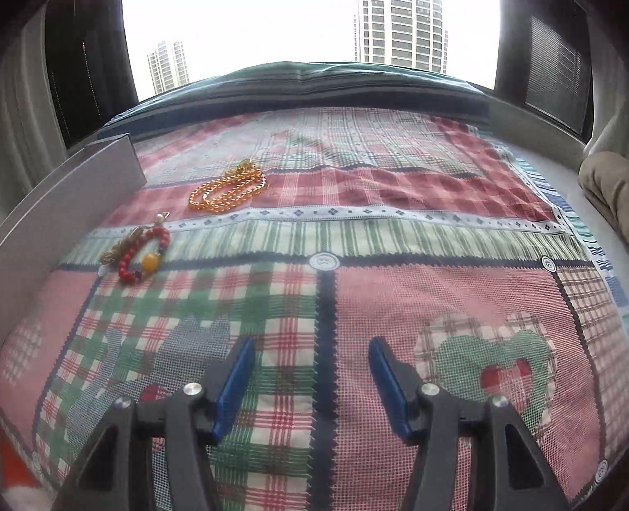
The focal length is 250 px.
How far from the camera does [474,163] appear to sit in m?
0.38

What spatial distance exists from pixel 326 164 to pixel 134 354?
333 mm

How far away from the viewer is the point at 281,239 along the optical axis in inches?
9.31

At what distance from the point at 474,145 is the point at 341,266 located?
0.49m

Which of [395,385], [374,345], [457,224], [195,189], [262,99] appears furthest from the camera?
[262,99]

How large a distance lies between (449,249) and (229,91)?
0.69 meters

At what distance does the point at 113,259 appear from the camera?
236mm

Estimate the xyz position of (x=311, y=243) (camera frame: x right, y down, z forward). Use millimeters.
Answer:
(-2, -11, 232)

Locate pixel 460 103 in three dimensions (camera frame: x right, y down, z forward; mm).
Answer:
(433, -461, 555)

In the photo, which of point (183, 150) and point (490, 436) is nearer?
point (490, 436)

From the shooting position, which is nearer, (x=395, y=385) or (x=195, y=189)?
(x=395, y=385)

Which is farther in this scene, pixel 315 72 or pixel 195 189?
pixel 315 72

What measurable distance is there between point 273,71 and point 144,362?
726 millimetres

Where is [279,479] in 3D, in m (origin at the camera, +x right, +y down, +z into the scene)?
(-0.020, 0.127, 0.099)

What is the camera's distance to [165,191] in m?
0.35

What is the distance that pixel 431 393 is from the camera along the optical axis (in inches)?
2.66

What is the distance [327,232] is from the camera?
0.24 meters

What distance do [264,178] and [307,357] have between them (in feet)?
0.82

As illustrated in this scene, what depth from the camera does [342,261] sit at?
0.21 m

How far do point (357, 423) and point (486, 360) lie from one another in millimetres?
103

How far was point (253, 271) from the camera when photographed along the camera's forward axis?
209 mm

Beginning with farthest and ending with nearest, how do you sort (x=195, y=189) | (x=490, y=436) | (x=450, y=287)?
1. (x=195, y=189)
2. (x=450, y=287)
3. (x=490, y=436)

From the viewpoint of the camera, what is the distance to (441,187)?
308 millimetres
